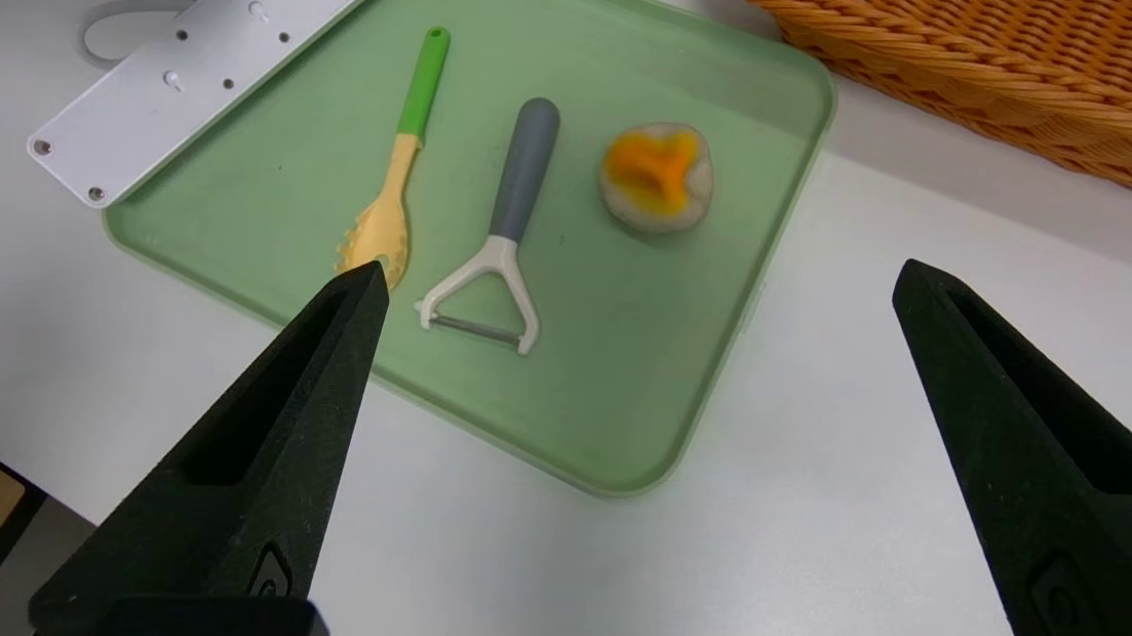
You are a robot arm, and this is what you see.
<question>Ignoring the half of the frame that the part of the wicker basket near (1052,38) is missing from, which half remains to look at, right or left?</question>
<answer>right</answer>
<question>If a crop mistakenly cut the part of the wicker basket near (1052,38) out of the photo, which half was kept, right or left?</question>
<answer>left</answer>
